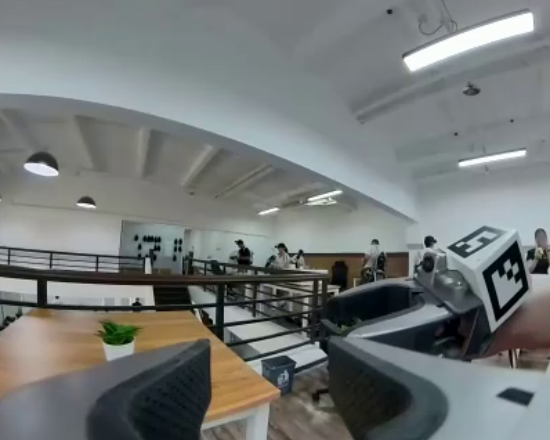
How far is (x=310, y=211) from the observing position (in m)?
6.54

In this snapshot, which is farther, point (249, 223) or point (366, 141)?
point (249, 223)

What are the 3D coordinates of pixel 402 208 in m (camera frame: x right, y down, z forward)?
(2.536, -0.268, 3.793)

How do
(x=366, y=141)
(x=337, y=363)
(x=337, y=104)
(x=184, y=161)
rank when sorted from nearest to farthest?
(x=337, y=363) < (x=337, y=104) < (x=366, y=141) < (x=184, y=161)

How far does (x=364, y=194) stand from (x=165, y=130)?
261.3 centimetres

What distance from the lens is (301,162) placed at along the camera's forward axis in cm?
221.5

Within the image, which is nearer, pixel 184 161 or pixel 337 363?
pixel 337 363

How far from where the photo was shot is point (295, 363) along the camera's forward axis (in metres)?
1.48

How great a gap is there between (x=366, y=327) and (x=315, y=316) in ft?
7.97

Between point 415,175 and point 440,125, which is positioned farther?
point 415,175

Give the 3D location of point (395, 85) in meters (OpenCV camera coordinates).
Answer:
(1.695, -1.931, 2.473)

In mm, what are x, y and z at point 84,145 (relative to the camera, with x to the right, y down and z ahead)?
(-4367, -1821, 3715)

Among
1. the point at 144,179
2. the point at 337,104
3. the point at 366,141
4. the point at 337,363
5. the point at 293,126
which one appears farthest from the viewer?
the point at 144,179

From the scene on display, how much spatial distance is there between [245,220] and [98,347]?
5.94 m

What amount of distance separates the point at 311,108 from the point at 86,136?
466.3cm

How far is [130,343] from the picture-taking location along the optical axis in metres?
0.51

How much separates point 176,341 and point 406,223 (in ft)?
17.32

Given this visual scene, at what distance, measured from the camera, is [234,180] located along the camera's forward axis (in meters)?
5.84

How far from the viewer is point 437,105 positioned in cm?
256.3

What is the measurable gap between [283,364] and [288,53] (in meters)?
3.37

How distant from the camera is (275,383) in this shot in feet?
4.52

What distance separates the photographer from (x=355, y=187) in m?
2.80

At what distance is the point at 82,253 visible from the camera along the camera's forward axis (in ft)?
15.34
